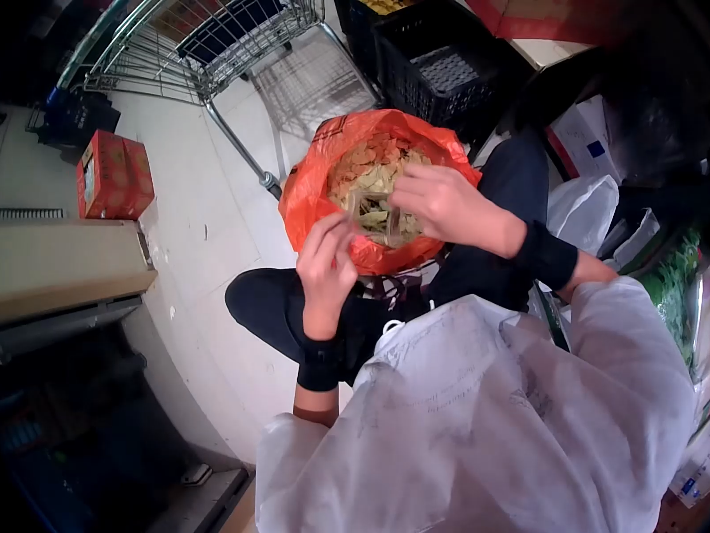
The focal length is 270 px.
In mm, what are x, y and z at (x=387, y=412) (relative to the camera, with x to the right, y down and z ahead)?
(37, 177, 295)

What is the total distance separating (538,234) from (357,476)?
1.175ft

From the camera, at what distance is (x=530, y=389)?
213 mm

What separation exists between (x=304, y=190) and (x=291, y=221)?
73mm

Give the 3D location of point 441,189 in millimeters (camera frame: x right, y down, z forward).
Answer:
(90, -82, 271)

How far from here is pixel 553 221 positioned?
52.1 centimetres

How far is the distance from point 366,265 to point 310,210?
19.4 centimetres

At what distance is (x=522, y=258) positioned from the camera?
1.011 ft

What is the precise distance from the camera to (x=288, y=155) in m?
1.122

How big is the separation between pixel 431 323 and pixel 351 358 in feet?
0.479

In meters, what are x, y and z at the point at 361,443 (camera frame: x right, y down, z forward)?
(0.004, 0.202, 0.265)

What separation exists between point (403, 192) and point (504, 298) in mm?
329

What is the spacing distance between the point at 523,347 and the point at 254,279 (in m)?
0.504

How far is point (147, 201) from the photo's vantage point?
1222 mm

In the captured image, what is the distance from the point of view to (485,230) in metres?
0.289

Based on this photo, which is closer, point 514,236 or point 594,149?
point 514,236

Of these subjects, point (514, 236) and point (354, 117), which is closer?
point (514, 236)

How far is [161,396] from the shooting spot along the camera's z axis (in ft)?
4.435

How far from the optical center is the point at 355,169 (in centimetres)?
67.7

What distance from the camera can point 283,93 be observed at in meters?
1.095
